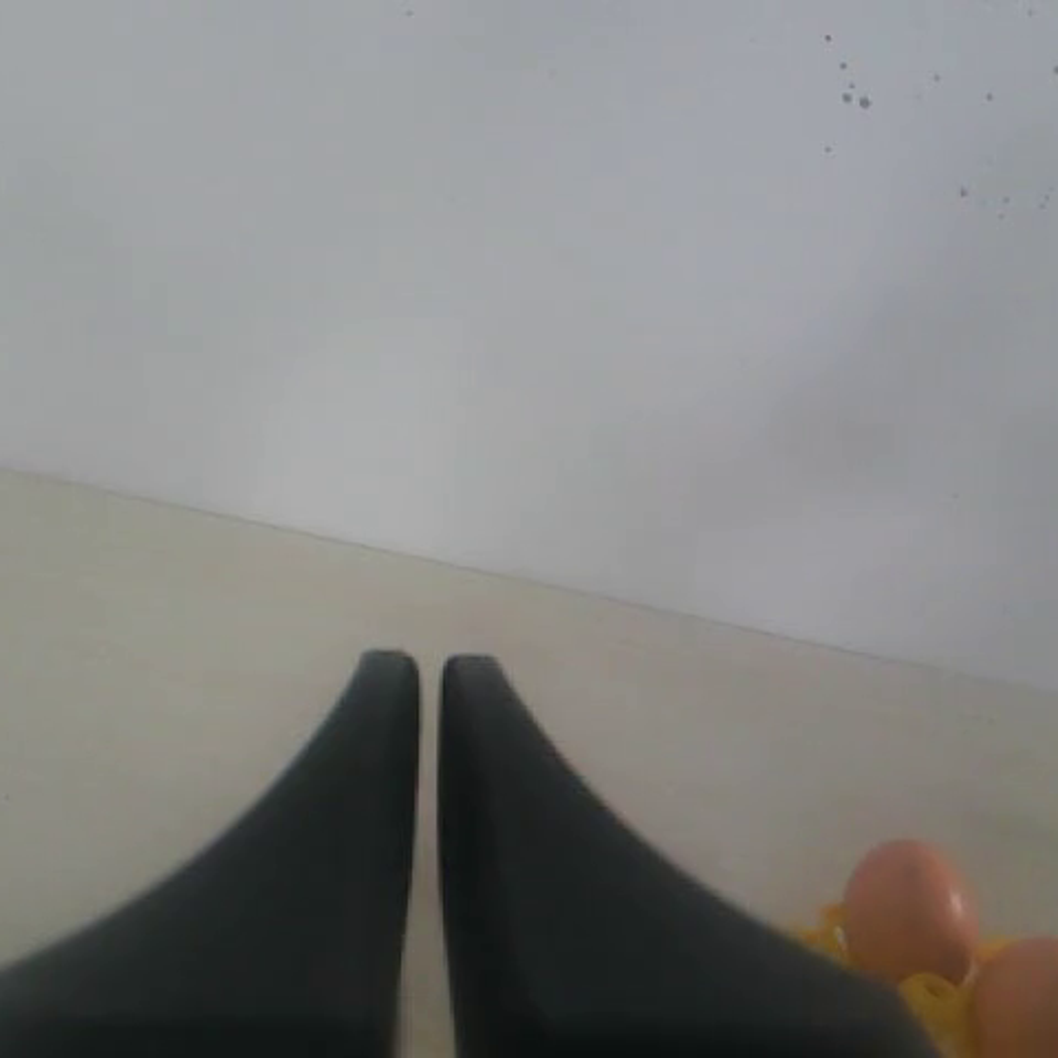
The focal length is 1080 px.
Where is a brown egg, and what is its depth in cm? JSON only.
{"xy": [907, 909], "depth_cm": 37.2}
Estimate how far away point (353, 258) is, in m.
0.669
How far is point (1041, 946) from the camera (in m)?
0.344
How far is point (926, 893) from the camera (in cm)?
37.1
